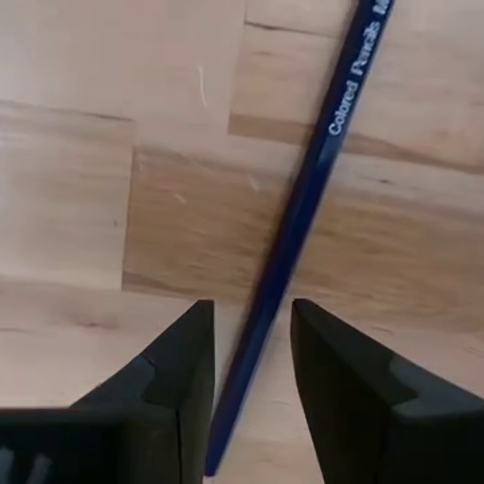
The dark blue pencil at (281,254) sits 1.7 centimeters from the gripper's fingertips.
